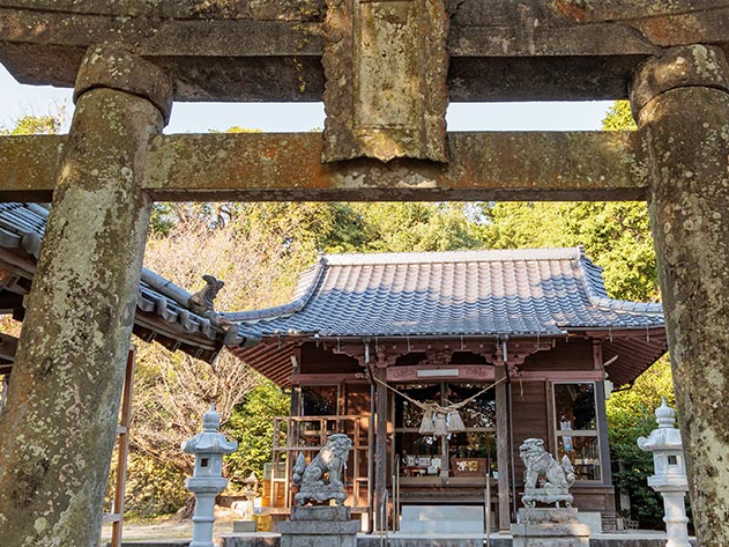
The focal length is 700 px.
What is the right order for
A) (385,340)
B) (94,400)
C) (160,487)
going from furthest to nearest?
(160,487), (385,340), (94,400)

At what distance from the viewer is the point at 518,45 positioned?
333 centimetres

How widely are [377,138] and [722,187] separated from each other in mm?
1517

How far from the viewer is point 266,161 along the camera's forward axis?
3.27 meters

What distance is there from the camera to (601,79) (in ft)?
11.4

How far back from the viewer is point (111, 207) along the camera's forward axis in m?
3.09

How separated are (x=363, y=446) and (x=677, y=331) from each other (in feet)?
36.9

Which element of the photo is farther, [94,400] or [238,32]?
[238,32]

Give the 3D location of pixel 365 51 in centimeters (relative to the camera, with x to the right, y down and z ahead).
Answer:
(1, -107, 337)

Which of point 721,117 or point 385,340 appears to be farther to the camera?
point 385,340

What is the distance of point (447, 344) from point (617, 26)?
9.20 meters

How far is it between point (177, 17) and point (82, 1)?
0.46 m

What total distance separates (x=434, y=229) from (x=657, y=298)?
11.3 m

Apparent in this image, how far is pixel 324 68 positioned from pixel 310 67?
0.15 meters

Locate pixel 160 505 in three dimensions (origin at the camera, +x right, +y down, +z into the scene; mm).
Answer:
(-5814, 6625, 20465)

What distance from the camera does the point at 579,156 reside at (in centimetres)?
318

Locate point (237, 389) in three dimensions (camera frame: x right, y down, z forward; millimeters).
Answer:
(-3413, 3115, 19193)

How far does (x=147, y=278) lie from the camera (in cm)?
522

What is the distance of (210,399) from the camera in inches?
746

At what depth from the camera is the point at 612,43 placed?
10.8 ft

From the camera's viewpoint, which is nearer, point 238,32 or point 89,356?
point 89,356

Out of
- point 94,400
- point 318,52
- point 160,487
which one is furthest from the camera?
point 160,487

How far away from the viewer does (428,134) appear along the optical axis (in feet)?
10.5
